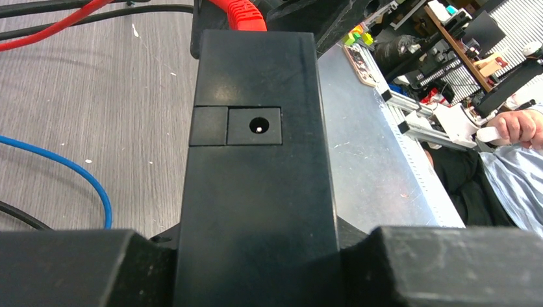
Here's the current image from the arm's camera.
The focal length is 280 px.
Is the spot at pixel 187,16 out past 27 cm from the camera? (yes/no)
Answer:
yes
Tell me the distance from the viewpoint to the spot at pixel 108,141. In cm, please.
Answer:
31 cm
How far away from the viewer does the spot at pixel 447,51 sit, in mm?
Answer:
3366 mm
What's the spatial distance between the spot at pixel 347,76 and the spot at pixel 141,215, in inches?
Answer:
26 in
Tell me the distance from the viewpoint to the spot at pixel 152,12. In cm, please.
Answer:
46 cm
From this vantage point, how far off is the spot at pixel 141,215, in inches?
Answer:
11 in
